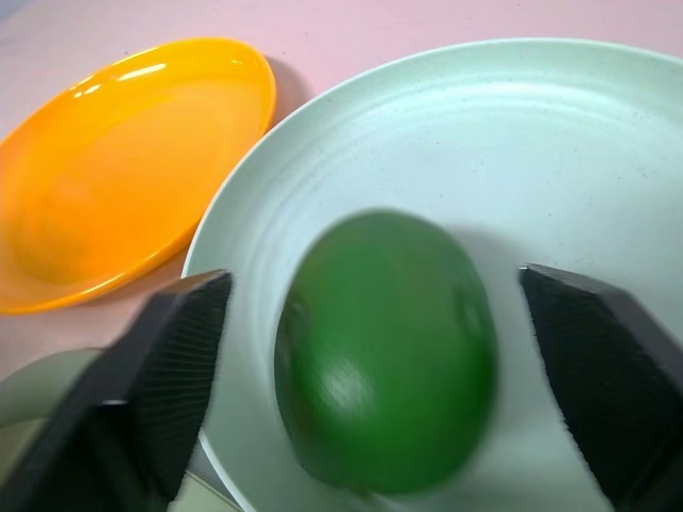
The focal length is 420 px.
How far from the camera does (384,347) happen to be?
0.089 metres

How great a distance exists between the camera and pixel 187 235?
183 mm

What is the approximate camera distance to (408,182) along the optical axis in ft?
0.564

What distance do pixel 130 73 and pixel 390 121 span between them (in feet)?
0.710

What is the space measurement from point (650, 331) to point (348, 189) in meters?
0.129

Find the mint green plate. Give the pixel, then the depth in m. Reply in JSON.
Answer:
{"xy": [556, 138], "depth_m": 0.156}

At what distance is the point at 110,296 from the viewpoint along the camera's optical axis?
18.8cm

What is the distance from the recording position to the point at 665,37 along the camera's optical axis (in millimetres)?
176

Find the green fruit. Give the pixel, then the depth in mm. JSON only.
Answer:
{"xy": [387, 351], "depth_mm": 88}

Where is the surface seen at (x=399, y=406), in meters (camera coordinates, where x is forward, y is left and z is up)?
(0.085, -0.012, -0.030)

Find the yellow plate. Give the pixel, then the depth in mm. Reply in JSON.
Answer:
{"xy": [129, 160], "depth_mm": 258}

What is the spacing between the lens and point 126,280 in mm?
177

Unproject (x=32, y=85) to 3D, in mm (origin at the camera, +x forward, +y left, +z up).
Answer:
(380, 283, 159)

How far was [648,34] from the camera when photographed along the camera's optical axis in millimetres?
179

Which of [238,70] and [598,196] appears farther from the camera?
[238,70]

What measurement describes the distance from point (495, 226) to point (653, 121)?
2.43 inches

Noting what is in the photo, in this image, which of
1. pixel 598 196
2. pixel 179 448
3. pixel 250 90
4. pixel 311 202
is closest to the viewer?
pixel 179 448

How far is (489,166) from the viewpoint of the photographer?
16.2 cm

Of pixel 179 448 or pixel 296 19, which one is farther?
pixel 296 19

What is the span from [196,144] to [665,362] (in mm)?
238
